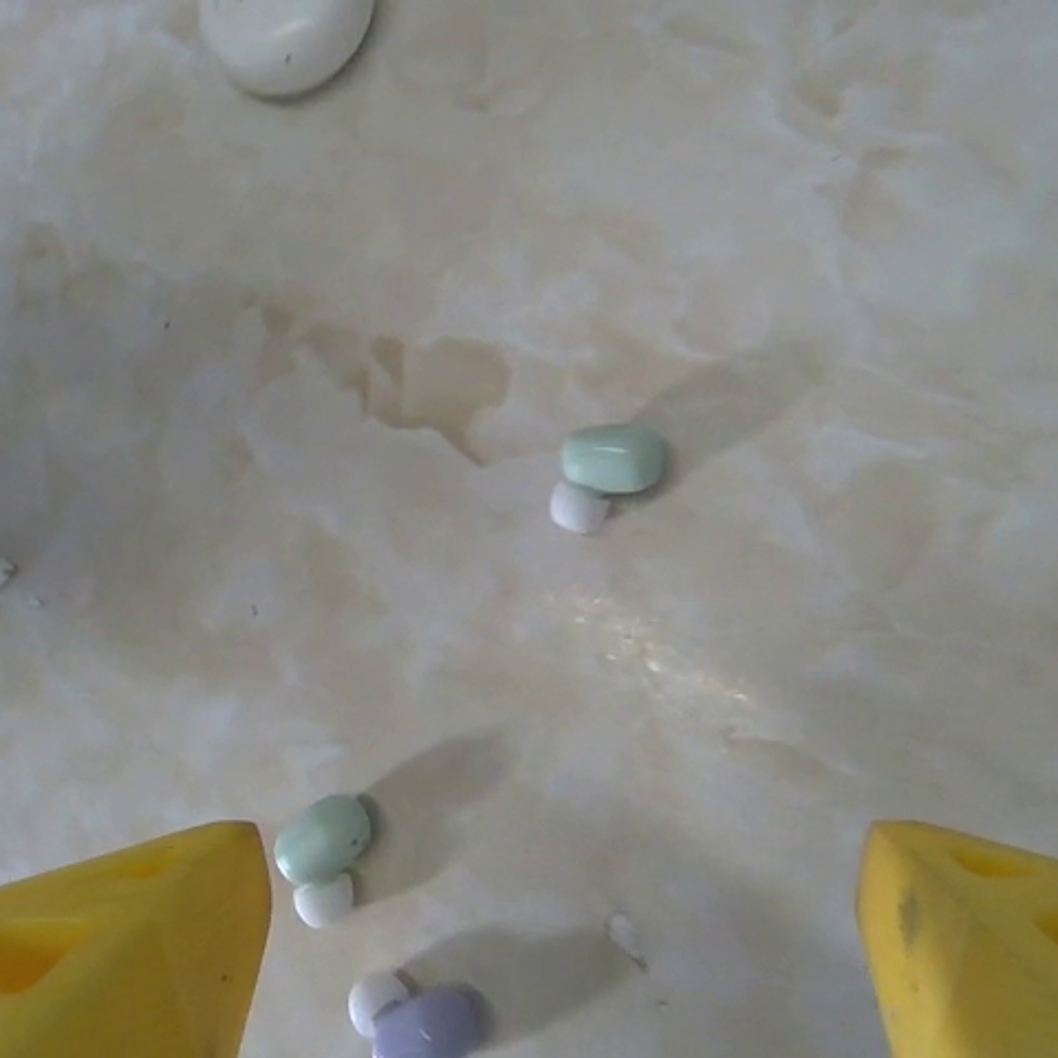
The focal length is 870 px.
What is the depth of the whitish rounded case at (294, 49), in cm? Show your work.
True span ≈ 4.0 cm
Edge pixels: (210, 49), (358, 49)
Span in pixels = 358 - 210 = 148 px
Depth = focal length * true span / span in pixels = 870 * 4.0 / 148 = 23.5 cm
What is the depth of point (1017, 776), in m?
0.156
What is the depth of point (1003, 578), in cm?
16.3
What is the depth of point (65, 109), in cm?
27.0
